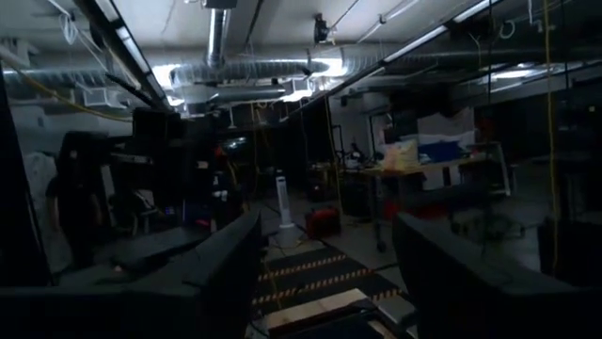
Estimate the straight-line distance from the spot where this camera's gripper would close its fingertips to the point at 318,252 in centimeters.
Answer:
385.7

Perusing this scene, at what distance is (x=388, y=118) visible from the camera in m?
5.817

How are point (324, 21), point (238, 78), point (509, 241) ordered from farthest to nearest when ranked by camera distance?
point (238, 78) → point (324, 21) → point (509, 241)

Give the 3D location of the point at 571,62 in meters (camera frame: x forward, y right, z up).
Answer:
(3.559, 3.148, 1.282)

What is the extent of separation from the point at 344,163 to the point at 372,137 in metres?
0.740

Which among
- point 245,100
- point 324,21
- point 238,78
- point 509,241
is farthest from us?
point 245,100

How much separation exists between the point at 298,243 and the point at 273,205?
138.7 centimetres

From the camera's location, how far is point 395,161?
3.178 m

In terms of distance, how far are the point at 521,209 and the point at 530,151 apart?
2.299 ft

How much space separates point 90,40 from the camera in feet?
11.728

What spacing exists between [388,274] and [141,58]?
3.158 meters

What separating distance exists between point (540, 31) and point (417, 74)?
1.809 metres

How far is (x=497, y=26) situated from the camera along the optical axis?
14.239 feet

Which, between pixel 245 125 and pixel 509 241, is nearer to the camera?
pixel 509 241

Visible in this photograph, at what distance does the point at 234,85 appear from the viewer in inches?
212.52

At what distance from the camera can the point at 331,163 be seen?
5.788m

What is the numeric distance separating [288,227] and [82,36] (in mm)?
3742

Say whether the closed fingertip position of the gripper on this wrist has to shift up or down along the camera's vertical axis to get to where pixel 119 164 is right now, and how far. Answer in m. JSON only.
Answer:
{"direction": "up", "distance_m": 0.028}

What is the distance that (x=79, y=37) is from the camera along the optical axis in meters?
3.476

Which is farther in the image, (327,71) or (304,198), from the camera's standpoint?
(304,198)

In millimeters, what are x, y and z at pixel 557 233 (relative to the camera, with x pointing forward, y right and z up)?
(2033, 1706, -412)

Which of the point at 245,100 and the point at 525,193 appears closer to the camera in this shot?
the point at 525,193

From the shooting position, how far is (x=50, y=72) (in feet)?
12.416

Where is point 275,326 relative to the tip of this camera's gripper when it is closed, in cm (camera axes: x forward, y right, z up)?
(70.8, -8.7, -39.6)

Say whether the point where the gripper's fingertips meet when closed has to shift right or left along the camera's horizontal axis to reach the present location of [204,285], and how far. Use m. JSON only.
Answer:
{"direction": "left", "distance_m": 0.030}

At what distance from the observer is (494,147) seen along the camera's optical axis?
11.589 feet

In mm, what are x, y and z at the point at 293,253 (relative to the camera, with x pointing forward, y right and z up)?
(3912, -136, -1049)
